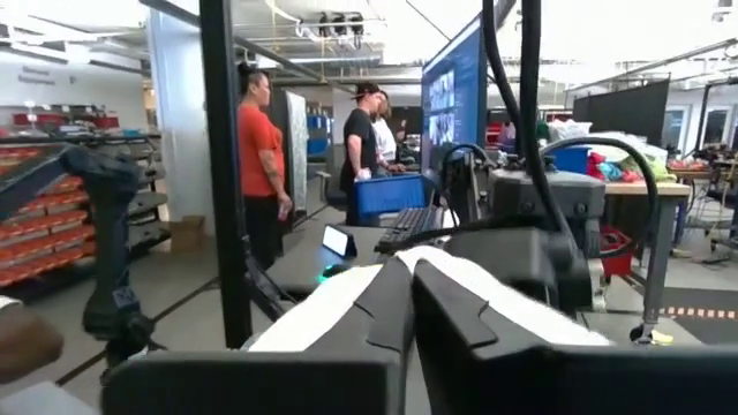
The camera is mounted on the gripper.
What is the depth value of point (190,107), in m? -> 4.2 metres
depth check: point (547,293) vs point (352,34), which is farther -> point (352,34)
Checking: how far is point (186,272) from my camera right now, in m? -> 3.5 metres
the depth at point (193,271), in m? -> 3.5 metres
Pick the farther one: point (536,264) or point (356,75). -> point (356,75)
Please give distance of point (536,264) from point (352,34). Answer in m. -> 5.5 metres
